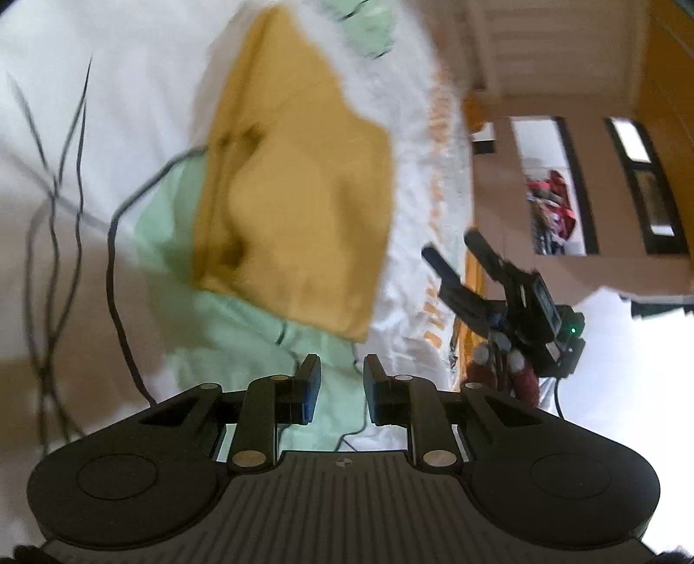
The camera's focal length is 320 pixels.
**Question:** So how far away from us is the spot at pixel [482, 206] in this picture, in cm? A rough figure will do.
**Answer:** 117 centimeters

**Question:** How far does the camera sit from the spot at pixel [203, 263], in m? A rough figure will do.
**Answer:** 0.15 meters

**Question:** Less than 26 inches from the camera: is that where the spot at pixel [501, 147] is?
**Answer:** No

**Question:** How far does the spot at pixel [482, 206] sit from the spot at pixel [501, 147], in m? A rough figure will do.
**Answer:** 0.32 meters

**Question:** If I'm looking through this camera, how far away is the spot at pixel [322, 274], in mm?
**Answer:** 254 millimeters

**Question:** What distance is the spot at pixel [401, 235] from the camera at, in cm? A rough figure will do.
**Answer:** 44 centimeters

